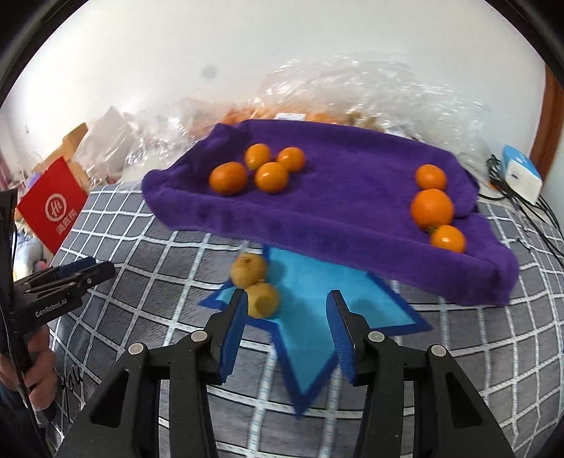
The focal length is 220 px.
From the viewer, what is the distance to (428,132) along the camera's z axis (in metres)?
0.276

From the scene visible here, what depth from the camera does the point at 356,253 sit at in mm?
154

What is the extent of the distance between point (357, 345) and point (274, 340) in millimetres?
76

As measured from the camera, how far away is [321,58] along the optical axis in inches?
11.63

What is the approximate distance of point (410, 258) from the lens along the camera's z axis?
137 millimetres

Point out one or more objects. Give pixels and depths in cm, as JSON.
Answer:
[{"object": "purple towel", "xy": [335, 211], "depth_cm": 20.4}, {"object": "blue mat", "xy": [317, 282], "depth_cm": 16.1}]

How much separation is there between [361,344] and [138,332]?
0.167 meters

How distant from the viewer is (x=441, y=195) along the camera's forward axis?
154 millimetres

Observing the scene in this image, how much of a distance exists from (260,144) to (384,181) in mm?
156

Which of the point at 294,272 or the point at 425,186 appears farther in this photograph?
the point at 425,186

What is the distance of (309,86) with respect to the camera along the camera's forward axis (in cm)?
32.1

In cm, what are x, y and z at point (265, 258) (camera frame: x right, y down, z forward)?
(-1.7, 1.5, 17.9)

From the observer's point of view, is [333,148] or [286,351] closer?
[286,351]

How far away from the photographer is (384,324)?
134 mm

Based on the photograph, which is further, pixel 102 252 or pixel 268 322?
pixel 102 252

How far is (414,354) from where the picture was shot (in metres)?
0.065

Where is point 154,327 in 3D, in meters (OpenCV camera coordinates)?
(-0.105, 0.070, 0.141)

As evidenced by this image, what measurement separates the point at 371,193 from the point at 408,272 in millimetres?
105
